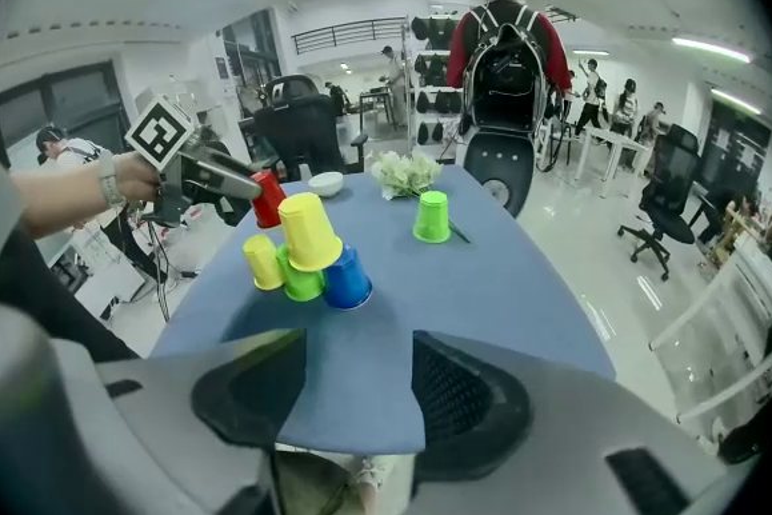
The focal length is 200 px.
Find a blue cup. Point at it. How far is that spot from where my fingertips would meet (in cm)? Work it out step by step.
Where the fingertips would meet: at (348, 329), depth ≈ 10.7 cm
Blue cup: at (346, 279), depth ≈ 26.3 cm
Ahead = object depth − fingertip depth = 26.3 − 10.7 = 15.6 cm
Right of the fingertips ≈ -1.2 cm
Down from the fingertips ≈ 0.6 cm
Total distance = √(ahead² + right² + down²) = √(15.6² + (-1.2)² + 0.6²) = 15.7 cm
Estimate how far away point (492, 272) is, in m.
0.292
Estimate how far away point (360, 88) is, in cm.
366.0
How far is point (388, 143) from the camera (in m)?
3.441
